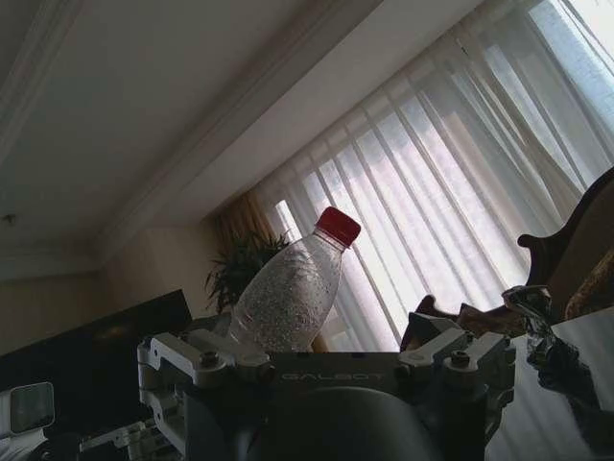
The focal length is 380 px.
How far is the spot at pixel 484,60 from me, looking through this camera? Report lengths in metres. around 2.136 metres
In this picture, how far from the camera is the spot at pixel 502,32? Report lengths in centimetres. around 210.4 centimetres
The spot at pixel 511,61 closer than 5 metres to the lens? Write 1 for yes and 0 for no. 1
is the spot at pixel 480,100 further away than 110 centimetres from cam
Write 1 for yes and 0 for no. 1
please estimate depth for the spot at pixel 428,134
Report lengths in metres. around 2.340 metres
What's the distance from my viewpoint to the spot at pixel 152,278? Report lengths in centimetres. around 256.7 centimetres
